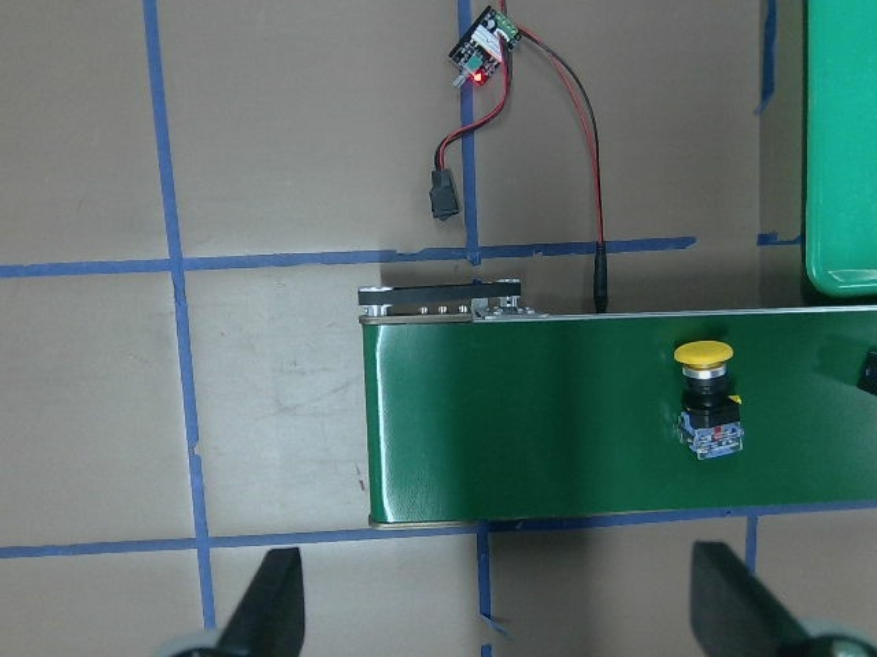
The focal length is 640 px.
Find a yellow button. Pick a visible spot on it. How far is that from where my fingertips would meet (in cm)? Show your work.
Where the fingertips would meet: pixel (491, 558), depth ≈ 16.0 cm
Yellow button: pixel (705, 355), depth ≈ 45.4 cm
Ahead = object depth - fingertip depth = 45.4 - 16.0 = 29.4 cm
Right of the fingertips ≈ 17.5 cm
Down from the fingertips ≈ -4.0 cm
Straight-line distance = sqrt(ahead^2 + right^2 + down^2) = sqrt(29.4^2 + 17.5^2 + (-4.0)^2) = 34.4 cm
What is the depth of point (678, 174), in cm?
51.8
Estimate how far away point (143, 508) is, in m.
0.539
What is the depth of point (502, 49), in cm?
48.3
